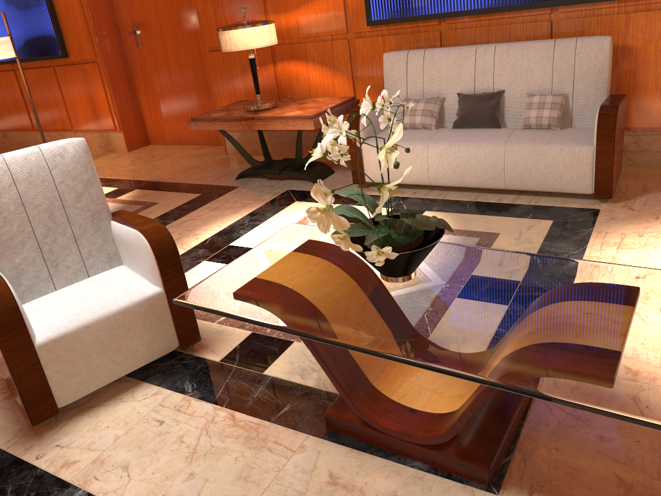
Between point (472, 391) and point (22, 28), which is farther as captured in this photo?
point (22, 28)

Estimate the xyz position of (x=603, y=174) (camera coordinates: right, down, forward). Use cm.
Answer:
(164, -30, 343)

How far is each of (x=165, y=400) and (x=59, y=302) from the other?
595 mm

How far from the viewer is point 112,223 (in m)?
2.64

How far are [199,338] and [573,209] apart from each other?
92.5 inches

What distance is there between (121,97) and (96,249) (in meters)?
4.52

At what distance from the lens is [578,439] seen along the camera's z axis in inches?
71.5

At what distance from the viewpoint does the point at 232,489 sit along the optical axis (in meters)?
1.81

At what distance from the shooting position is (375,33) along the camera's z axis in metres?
4.63

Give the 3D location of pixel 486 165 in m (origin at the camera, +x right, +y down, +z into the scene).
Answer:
(1.03, -0.39, 3.77)

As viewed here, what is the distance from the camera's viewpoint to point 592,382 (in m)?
1.33

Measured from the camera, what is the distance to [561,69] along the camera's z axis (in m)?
3.74

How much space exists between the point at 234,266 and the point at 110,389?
31.3 inches

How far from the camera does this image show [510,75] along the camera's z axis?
3915 millimetres

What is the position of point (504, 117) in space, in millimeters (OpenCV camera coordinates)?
(1218, -755, 4005)

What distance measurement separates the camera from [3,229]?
236cm

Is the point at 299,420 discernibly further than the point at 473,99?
No

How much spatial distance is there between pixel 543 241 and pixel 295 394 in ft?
5.61

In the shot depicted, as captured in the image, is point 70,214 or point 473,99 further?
point 473,99

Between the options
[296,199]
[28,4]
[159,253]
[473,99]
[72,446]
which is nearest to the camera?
[72,446]

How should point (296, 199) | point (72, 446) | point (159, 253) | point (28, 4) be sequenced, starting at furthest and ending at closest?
point (28, 4)
point (296, 199)
point (159, 253)
point (72, 446)

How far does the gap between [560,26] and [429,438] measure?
10.5ft

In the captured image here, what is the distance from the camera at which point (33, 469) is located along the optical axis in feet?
6.61
